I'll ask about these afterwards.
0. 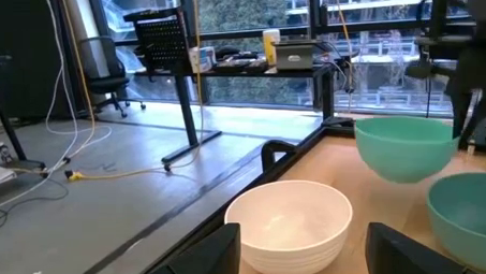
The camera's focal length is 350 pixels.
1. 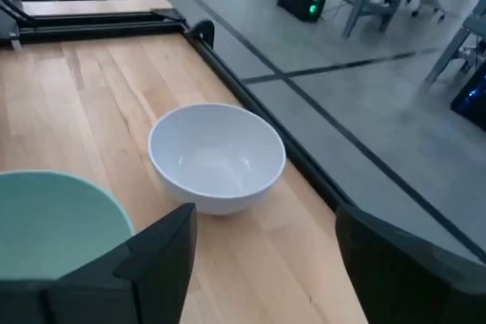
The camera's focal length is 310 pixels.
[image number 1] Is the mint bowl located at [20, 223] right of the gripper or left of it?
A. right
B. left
B

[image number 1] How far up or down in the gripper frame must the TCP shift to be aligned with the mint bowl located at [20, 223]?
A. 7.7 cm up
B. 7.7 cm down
B

